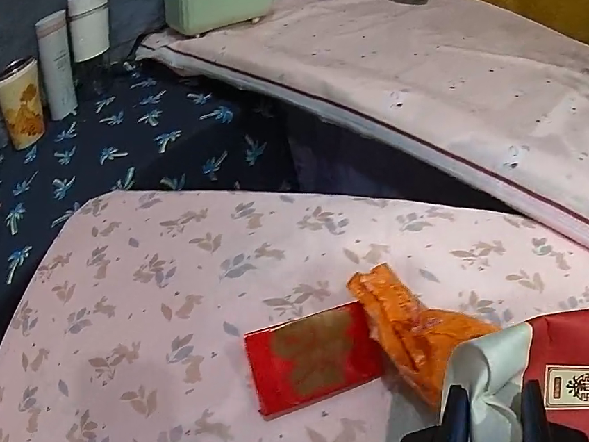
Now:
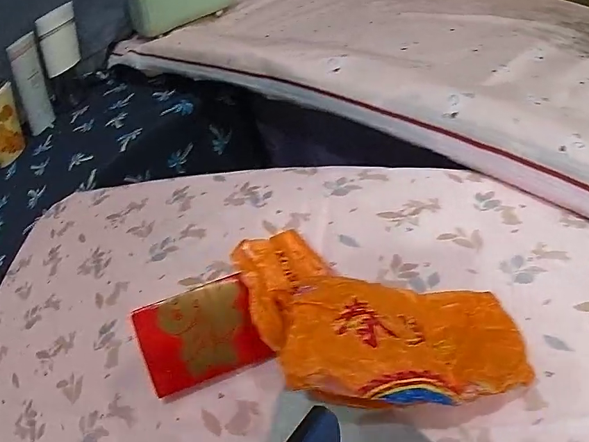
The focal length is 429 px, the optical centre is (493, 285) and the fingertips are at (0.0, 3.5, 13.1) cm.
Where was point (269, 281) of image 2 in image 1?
[390, 313]
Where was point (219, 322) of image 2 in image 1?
[330, 347]
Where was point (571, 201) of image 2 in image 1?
out of view
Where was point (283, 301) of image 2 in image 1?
[400, 331]
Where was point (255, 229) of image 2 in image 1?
[338, 256]
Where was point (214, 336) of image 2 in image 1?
[325, 359]
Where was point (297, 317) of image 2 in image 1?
[437, 345]
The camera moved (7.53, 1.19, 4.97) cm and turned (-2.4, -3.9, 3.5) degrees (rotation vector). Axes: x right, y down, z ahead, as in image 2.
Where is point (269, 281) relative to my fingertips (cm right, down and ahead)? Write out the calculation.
In image 1: (390, 313)
Lens distortion: too large to triangulate
Estimated depth: about 20.7 cm
Right of the camera: about -11.9 cm
Down from the camera: about -0.2 cm
Offset = (right, down, depth) - fingertips = (-11.9, -0.2, 20.7) - (0.0, 3.5, 13.1) = (-11.9, -3.7, 7.6) cm
If I closed now, would that point be between the fingertips? no
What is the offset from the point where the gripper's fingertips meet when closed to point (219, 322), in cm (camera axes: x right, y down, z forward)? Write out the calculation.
In image 1: (330, 347)
Lens distortion: too large to triangulate
Estimated depth: about 20.6 cm
Right of the camera: about -15.5 cm
Down from the camera: about 2.1 cm
Offset = (right, down, depth) - fingertips = (-15.5, 2.1, 20.6) - (0.0, 3.5, 13.1) = (-15.5, -1.4, 7.5) cm
If I closed now, would that point be between the fingertips? no
